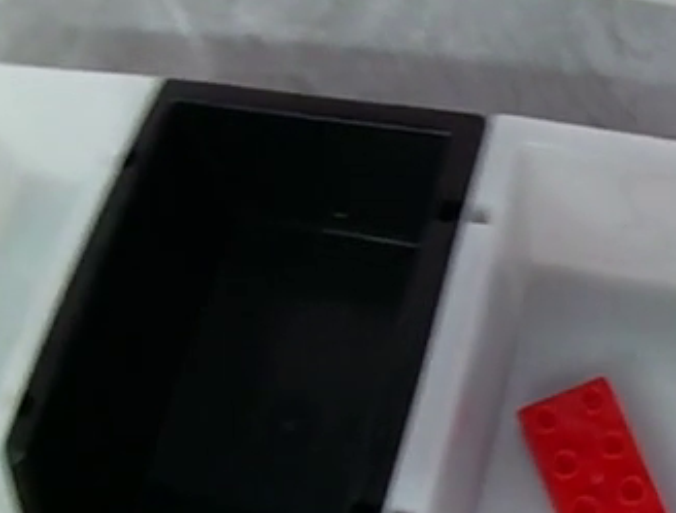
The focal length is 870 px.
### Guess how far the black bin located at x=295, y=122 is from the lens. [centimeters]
28.0

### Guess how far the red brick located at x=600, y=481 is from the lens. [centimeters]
25.4

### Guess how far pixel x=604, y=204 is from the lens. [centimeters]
26.4

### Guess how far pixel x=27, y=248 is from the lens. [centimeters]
37.9

